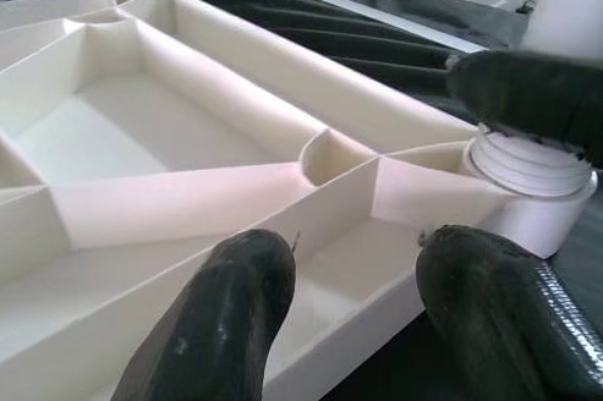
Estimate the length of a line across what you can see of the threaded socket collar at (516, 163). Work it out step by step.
Actual size ≈ 4.4 cm
Opposite edges: (470, 149), (583, 185)
Apparent size = √((583 − 470)² + (185 − 149)²) = 119 px
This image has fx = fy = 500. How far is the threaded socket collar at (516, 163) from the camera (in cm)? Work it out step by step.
Depth = focal length × actual size / apparent size = 500 × 4.4 / 119 = 18.5 cm
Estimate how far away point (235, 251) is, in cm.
8.6
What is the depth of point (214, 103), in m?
0.265
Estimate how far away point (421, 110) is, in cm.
23.0
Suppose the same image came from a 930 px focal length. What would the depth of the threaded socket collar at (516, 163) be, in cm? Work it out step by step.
Depth = focal length × actual size / apparent size = 930 × 4.4 / 119 = 34.4 cm
